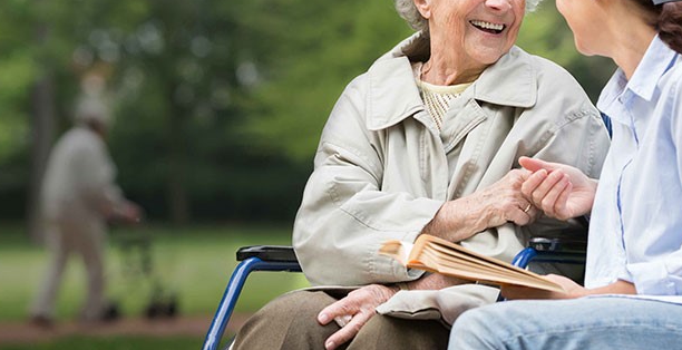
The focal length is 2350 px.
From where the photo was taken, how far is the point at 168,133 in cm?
4805

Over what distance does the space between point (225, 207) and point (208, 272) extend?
11.4m

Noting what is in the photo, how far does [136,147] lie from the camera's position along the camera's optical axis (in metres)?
48.1

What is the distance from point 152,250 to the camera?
42.8 m

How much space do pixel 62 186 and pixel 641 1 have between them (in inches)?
595

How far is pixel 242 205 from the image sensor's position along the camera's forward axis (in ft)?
166

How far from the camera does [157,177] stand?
4905 cm

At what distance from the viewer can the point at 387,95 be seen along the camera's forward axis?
543 centimetres

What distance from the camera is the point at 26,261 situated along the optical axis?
43.2m

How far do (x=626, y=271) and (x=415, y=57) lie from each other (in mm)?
1756

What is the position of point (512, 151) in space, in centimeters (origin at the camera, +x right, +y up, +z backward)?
(38, 5, -516)

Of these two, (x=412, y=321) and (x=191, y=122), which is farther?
(x=191, y=122)

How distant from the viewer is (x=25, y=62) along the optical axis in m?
25.9

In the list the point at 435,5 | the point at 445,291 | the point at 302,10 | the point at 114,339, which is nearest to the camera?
the point at 445,291

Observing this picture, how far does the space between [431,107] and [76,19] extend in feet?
119

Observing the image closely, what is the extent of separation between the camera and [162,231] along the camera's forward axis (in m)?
49.5

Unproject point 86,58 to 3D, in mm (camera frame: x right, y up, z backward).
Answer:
(-4596, 2102, -42506)

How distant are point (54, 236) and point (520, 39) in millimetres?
15167

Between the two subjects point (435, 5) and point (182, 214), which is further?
point (182, 214)

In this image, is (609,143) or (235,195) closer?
(609,143)

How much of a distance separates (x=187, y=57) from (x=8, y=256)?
17.5 ft

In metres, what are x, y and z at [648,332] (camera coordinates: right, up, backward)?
(0.49, -0.25, -3.71)

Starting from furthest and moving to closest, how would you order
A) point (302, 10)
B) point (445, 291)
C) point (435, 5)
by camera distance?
point (302, 10)
point (435, 5)
point (445, 291)
